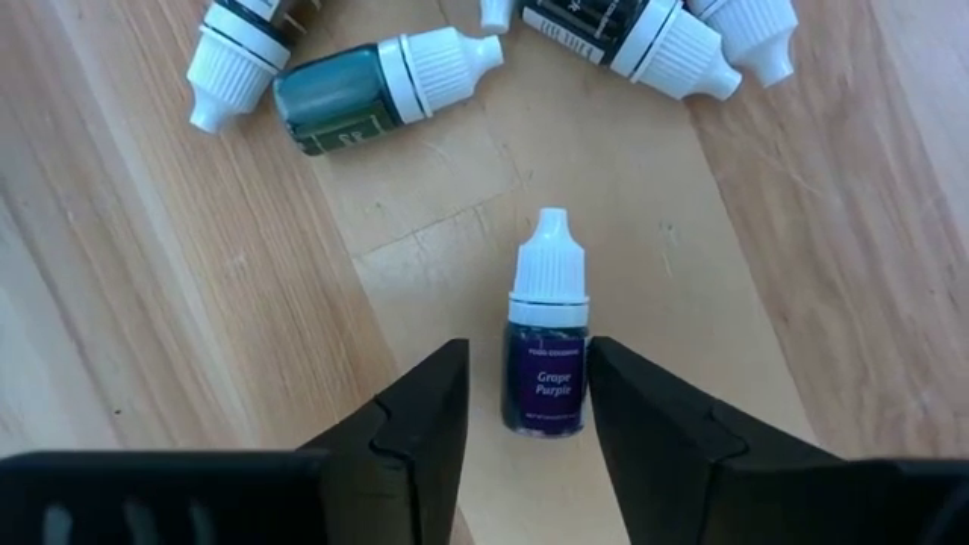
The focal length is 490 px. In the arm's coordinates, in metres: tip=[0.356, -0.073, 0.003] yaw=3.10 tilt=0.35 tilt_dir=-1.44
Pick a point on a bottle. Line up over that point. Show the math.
Bottle: at (547, 330)
Where the gripper would land: (533, 362)
Gap right in the image ≈ 0.003 m
Gap up in the image ≈ 0.008 m
Image right, in the arm's axes = (cos(yaw), sin(yaw)) = (cos(3.10), sin(3.10)) = (-0.999, 0.042)
Image up, in the arm's axes = (-sin(yaw), cos(yaw)) = (-0.042, -0.999)
Move = gap right · image right + gap up · image up = 0.003 · (-0.999, 0.042) + 0.008 · (-0.042, -0.999) = (-0.003, -0.008) m
Target = tip + move = (0.356, -0.073) + (-0.003, -0.008) = (0.353, -0.081) m
Distance to move = √((-0.003)² + (-0.008)²) = 0.009 m
Lined up before moving (within 0.02 m)? 0.009 < 0.02, so yes
